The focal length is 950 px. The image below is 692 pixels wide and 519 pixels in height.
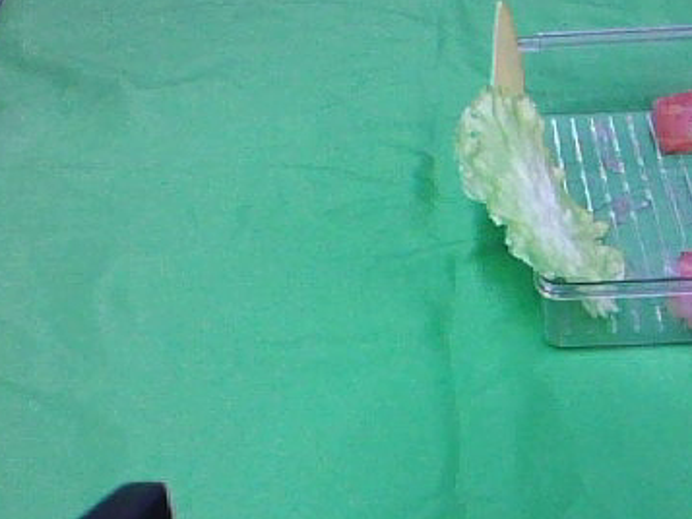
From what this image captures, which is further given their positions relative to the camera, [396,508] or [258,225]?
[258,225]

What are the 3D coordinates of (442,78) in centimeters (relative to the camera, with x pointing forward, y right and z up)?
(59.0, 6.0, 11.2)

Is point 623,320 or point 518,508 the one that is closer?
point 518,508

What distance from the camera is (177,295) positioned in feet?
1.600

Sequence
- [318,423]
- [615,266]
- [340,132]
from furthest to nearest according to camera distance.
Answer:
[340,132], [615,266], [318,423]

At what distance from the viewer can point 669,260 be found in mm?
469

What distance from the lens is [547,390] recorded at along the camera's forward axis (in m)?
0.425

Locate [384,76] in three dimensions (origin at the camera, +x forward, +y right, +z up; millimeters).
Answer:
(597, 24, 113)

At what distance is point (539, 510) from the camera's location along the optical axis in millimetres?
385

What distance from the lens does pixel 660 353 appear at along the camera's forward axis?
0.432 meters

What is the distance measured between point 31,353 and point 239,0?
0.306 meters

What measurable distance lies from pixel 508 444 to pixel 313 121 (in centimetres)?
24.8

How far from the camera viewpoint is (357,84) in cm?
59.3

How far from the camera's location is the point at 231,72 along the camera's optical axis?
61.2 centimetres

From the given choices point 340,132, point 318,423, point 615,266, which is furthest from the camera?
point 340,132

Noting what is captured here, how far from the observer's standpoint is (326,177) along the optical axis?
53.8 centimetres

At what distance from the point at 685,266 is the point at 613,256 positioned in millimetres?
36

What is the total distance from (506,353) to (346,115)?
0.655 feet

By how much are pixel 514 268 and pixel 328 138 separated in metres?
0.147

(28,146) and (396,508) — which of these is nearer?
(396,508)

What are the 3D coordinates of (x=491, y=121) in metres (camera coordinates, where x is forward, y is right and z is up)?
(0.434, 0.066, 0.063)

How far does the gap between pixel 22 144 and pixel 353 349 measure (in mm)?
255

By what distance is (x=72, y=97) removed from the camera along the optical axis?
23.98 inches
